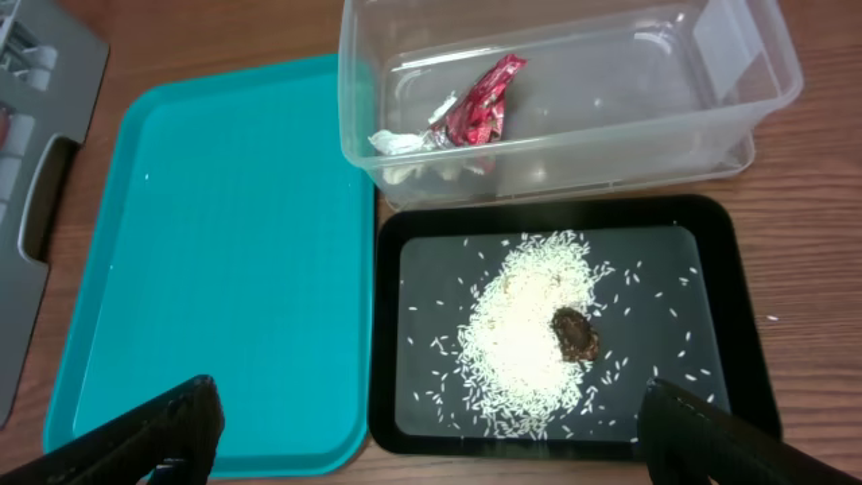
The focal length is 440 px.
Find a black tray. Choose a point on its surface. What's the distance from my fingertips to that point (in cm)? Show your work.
Where the fingertips would meet: at (426, 401), depth ≈ 9.5 cm
Black tray: at (663, 231), depth ≈ 36.1 cm
Ahead = object depth - fingertip depth = 36.1 - 9.5 = 26.6 cm
Right of the fingertips ≈ 19.6 cm
Down from the fingertips ≈ -4.3 cm
Straight-line distance = √(ahead² + right² + down²) = √(26.6² + 19.6² + (-4.3)²) = 33.3 cm
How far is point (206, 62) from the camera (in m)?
0.536
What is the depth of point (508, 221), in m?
0.373
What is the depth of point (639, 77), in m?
0.414
